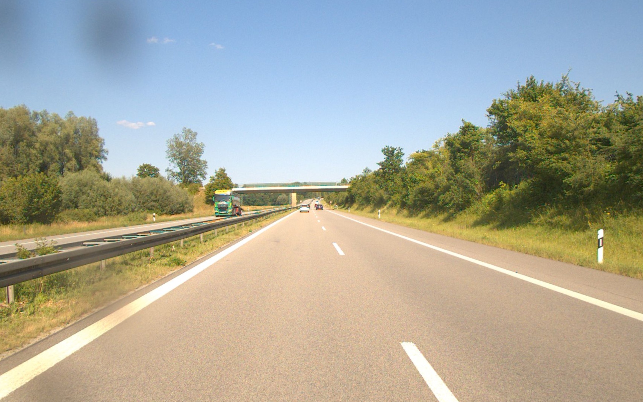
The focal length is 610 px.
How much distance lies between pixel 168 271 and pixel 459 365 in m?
9.14

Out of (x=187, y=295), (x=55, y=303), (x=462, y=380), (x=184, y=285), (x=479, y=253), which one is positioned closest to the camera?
(x=462, y=380)

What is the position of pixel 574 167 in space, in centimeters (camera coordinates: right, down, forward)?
(1068, -136, 2548)

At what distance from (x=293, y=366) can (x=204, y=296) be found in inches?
178

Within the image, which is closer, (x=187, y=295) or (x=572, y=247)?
(x=187, y=295)

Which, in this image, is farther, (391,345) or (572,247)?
(572,247)

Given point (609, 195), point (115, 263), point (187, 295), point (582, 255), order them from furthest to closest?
point (609, 195) → point (582, 255) → point (115, 263) → point (187, 295)

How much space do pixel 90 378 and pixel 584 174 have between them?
23997mm

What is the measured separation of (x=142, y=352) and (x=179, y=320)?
174 centimetres

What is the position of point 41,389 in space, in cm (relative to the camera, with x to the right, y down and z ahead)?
(-228, 146, 497)

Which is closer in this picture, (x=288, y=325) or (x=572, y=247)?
(x=288, y=325)

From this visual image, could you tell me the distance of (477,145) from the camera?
160 feet

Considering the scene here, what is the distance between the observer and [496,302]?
9.55m

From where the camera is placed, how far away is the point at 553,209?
2819cm

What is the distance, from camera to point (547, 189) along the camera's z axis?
1194 inches

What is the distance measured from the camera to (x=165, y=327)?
747 cm

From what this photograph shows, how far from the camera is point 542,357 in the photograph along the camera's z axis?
6.09 metres

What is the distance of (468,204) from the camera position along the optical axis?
44991 mm

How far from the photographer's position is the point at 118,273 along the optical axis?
41.1 ft

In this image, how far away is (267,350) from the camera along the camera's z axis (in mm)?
6339

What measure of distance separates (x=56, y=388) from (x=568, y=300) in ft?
25.8

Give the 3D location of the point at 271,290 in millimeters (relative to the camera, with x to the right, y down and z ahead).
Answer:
(-889, 1513, 10814)

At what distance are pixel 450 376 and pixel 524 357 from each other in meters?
1.19
